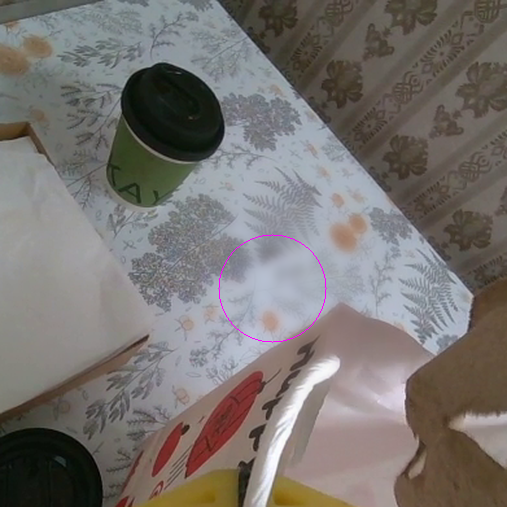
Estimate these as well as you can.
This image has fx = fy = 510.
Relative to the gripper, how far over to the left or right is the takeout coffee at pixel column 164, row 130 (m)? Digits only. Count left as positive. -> 0.058
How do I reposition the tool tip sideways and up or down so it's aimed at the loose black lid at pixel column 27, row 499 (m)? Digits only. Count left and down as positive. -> [0.140, 0.185]
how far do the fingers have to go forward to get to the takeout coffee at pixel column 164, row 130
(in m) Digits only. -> 0.342
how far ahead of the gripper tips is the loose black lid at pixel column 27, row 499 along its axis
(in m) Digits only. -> 0.175
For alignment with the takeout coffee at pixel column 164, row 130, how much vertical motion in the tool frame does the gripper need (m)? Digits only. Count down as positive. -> -0.028
